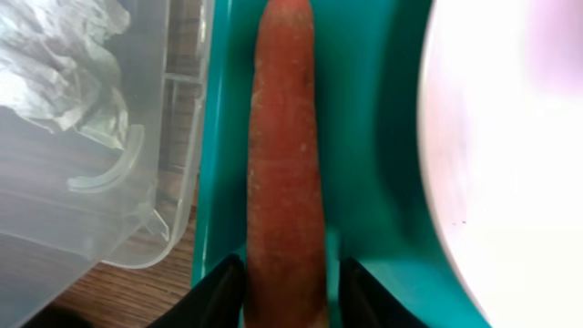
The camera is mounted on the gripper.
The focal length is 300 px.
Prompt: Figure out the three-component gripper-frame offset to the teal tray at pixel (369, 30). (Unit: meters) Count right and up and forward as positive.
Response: [0.023, 0.070, 0.022]

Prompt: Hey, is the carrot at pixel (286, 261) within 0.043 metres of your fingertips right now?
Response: Yes.

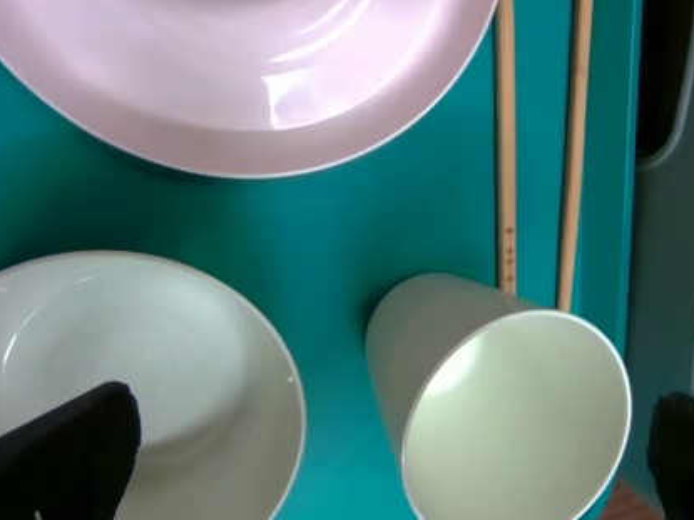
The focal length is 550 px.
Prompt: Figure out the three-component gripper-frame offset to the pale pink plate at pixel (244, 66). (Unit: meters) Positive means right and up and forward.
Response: [-0.055, 0.036, 0.133]

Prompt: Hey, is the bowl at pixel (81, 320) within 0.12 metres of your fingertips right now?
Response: No.

